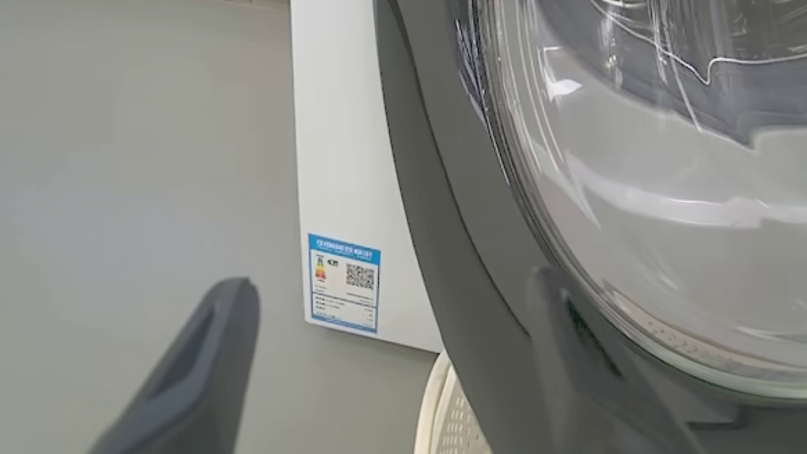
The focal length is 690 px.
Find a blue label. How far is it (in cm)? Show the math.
Pixel: (343, 283)
Opposite edges: (309, 283), (380, 285)
Size in the image = √((380 - 309)² + (285 - 283)²) = 71 px
Real size ≈ 6.2 cm
Distance = focal length · real size / size in the image = 690 · 6.2 / 71 = 60.3 cm
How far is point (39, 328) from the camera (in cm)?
60.9
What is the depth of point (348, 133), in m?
0.489
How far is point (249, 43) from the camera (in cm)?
105.4
